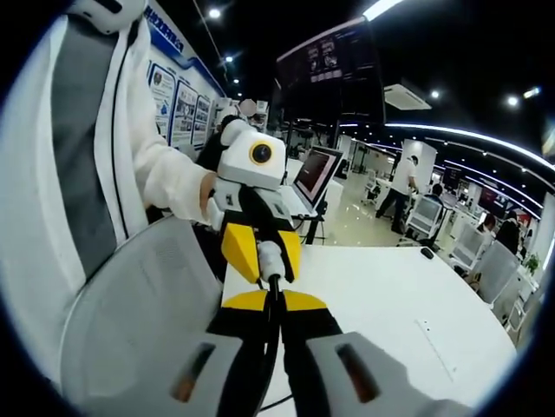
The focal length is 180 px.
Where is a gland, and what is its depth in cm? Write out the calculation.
Position in the image: (270, 256)
Edge pixels: (259, 262), (281, 258)
Apparent size = sqrt((281 - 259)**2 + (262 - 258)**2) = 22 px
Physical size ~ 1.7 cm
Depth = focal length * physical size / apparent size = 180 * 1.7 / 22 = 13.9 cm
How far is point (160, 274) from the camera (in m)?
0.253
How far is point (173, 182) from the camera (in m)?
0.270
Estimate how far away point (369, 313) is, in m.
0.417
